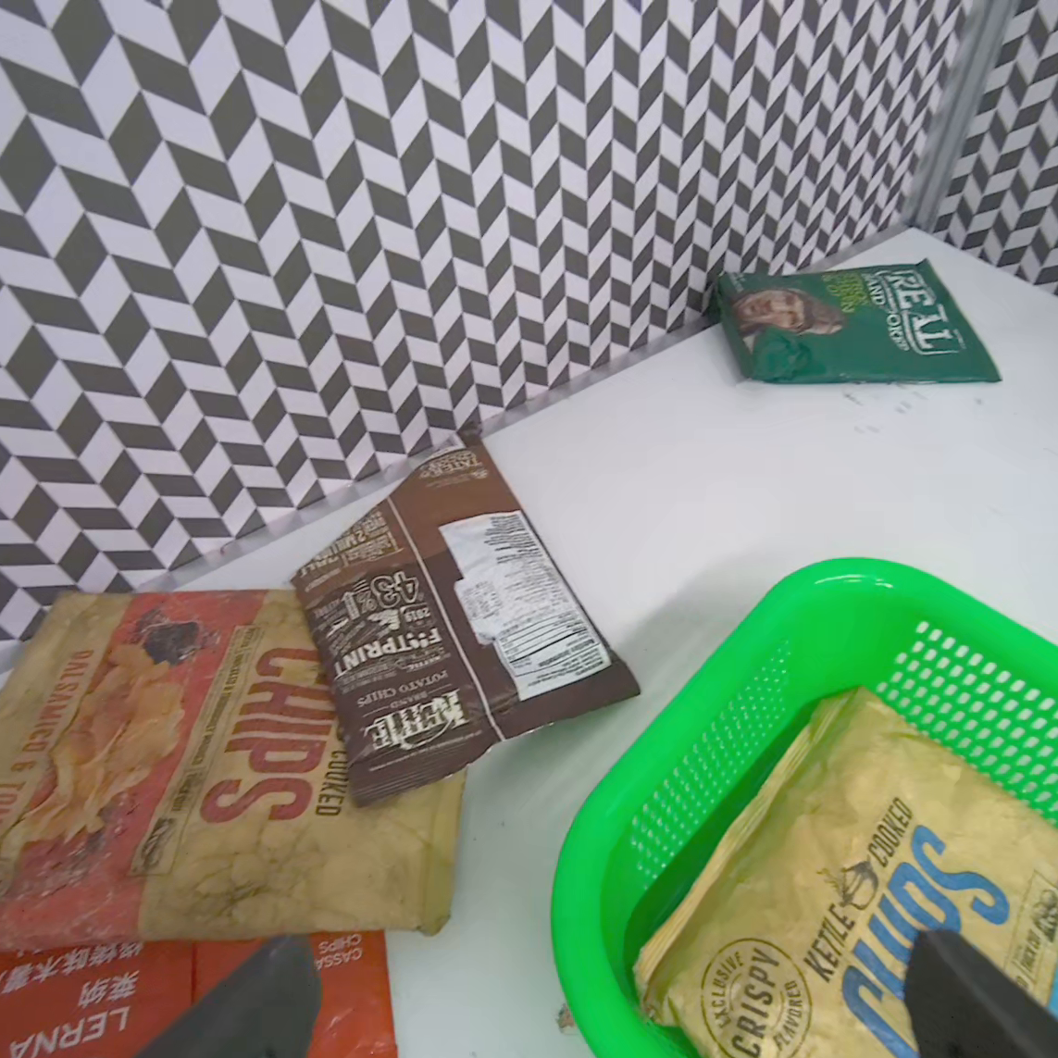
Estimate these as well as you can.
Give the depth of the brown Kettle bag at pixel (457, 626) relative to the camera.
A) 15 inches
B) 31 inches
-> A) 15 inches
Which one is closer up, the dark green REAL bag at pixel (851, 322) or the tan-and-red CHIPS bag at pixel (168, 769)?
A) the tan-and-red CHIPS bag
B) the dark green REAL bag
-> A) the tan-and-red CHIPS bag
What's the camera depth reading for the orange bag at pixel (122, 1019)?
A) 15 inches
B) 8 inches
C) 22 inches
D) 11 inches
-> D) 11 inches
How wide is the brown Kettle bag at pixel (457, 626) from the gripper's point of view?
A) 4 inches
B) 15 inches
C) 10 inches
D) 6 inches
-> D) 6 inches
